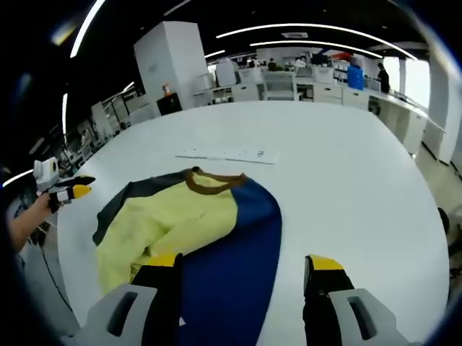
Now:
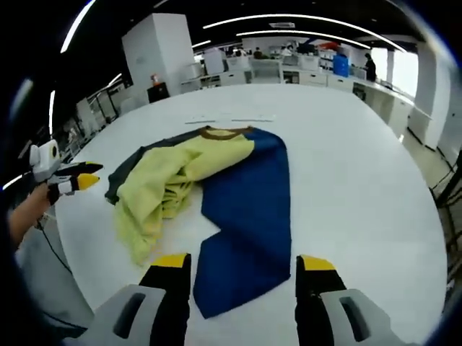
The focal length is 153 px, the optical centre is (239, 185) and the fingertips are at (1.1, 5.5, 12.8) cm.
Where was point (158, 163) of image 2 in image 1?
[129, 230]
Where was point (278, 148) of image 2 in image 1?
[268, 221]
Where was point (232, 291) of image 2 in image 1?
out of view
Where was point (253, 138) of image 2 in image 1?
[240, 198]
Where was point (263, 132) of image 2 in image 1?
[256, 186]
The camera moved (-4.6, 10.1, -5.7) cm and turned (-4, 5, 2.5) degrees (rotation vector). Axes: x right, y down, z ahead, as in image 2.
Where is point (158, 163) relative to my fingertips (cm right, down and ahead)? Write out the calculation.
Same point in image 1: (129, 230)
Lens distortion: too large to triangulate
Depth by eye ~ 21.7 cm
Right of the camera ~ -12.8 cm
Down from the camera ~ -3.4 cm
Offset = (right, down, depth) - fingertips = (-12.8, -3.4, 21.7) - (1.1, 5.5, 12.8) = (-13.9, -8.9, 8.9) cm
Would closing now pinch that exact spot? no
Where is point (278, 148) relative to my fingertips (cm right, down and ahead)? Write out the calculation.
Same point in image 1: (268, 221)
Lens distortion: small
Corrected for the turn = (268, 221) rotated by (4, -5, -2.5) degrees = (255, 209)
Shift in y = 209 - 148 = 61 px
Pixels from centre = 209 - 185 = 24 px
Depth = (focal length * move down - pixels from centre * move ahead) / shift = (153 * 10.1 - 24 * (-5.7)) / 61 = (1545.3 - (-136.8)) / 61 = 1682.1 / 61 = 27.6 cm
Right of the camera ~ 7.3 cm
Down from the camera ~ -6.9 cm
Offset = (right, down, depth) - fingertips = (7.3, -6.9, 27.6) - (1.1, 5.5, 12.8) = (6.2, -12.4, 14.8) cm
Would closing now pinch that exact spot? no
